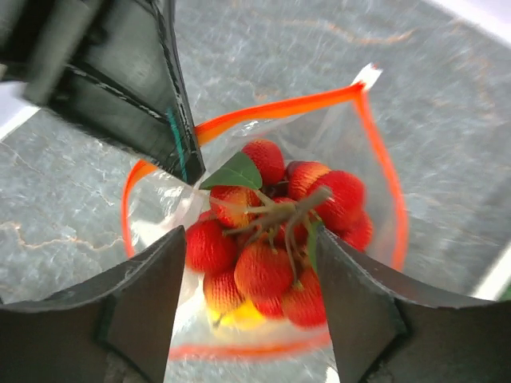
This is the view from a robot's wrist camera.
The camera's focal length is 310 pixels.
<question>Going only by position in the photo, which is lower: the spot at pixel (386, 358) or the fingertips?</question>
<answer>The spot at pixel (386, 358) is lower in the photo.</answer>
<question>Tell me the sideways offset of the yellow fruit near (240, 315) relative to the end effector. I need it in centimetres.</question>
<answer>Should be 0.8 centimetres left.</answer>
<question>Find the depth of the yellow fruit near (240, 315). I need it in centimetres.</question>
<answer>It's about 21.9 centimetres away.</answer>
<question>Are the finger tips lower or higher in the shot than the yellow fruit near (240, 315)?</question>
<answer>In the shot, the finger tips appear higher than the yellow fruit near (240, 315).</answer>
